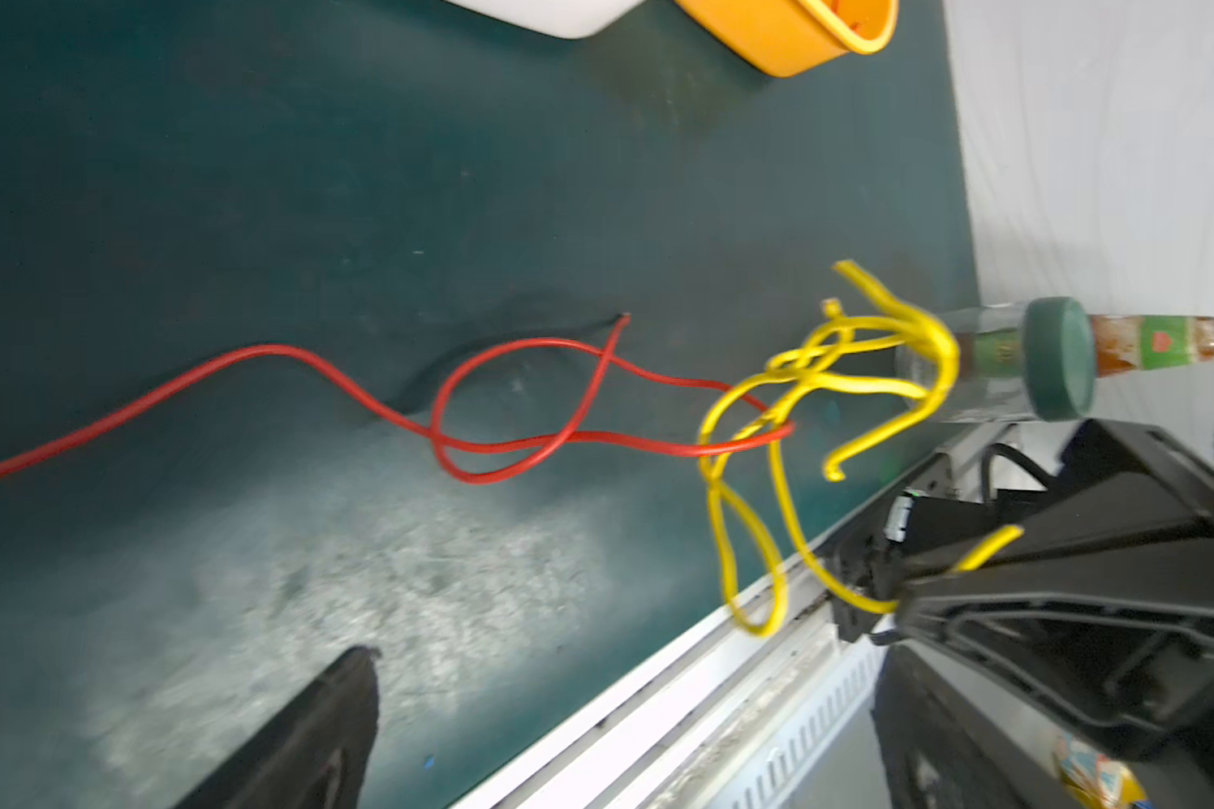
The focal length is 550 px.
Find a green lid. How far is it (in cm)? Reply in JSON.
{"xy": [1056, 327], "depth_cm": 36.5}
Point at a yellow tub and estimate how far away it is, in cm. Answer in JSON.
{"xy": [754, 2], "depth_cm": 28.3}
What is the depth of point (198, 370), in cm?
16.9
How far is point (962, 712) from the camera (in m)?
0.08
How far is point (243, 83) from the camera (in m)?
0.18
